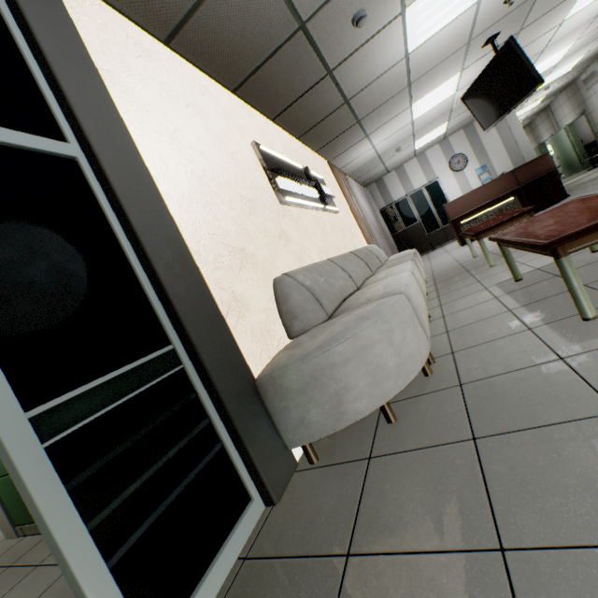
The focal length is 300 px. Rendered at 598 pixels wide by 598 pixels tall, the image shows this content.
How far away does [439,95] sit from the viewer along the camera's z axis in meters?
6.42

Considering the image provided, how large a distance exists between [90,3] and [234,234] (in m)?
1.70

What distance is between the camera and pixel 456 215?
7.72 meters

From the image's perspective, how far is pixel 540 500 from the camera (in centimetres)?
94

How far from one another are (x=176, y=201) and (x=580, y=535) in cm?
223

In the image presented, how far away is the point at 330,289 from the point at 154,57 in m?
2.32

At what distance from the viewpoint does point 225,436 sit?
4.97 feet

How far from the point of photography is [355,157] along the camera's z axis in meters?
7.64

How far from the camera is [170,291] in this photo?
59.0 inches

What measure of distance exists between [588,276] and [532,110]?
1521 centimetres

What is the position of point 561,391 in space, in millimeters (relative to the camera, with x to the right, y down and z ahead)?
(1171, 411, 1336)

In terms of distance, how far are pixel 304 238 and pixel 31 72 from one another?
252 cm

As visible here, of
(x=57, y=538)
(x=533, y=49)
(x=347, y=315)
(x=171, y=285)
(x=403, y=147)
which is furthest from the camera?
(x=403, y=147)

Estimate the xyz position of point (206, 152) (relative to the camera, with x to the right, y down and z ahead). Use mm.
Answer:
(-751, -1181, 2414)

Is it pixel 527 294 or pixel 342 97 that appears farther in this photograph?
pixel 342 97

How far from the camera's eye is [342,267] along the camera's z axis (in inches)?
138

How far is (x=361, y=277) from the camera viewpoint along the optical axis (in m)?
3.79

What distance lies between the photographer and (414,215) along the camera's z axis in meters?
10.6

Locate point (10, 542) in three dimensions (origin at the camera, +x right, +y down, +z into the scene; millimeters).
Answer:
(-2749, 2321, 2852)

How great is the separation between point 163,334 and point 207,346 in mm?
220

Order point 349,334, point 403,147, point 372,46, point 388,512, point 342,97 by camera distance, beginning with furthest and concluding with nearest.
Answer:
point 403,147, point 342,97, point 372,46, point 349,334, point 388,512

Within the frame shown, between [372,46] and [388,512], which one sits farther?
[372,46]

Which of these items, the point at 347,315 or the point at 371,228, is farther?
the point at 371,228
